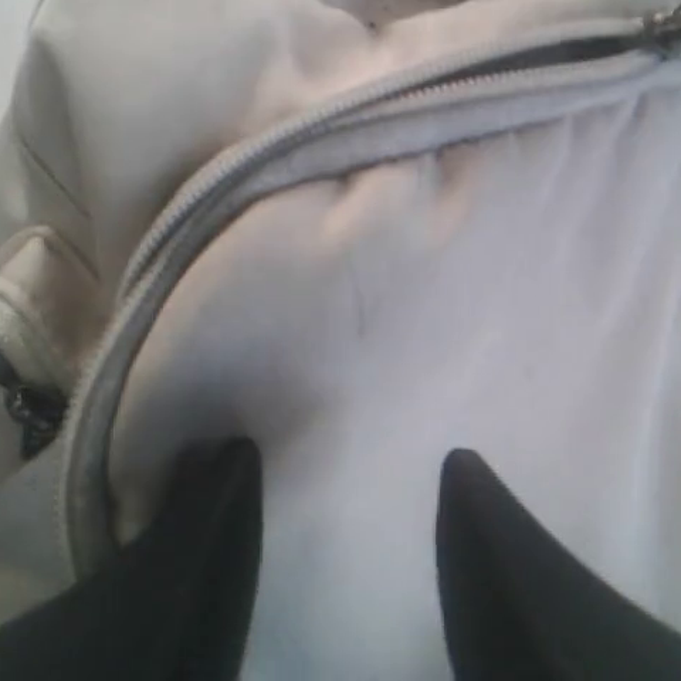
Input: What is the forward (approach-axis) distance from the jaw tips to the bag at pixel <366, 237> in cm? Roughly is fine. Format: JSON
Output: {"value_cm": 2}
Input: For alignment with the bag at pixel <366, 237>, how much vertical motion in the tool frame does the gripper need in cm? Roughly is fine. Format: JSON Positive means up.
Output: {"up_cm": 4}
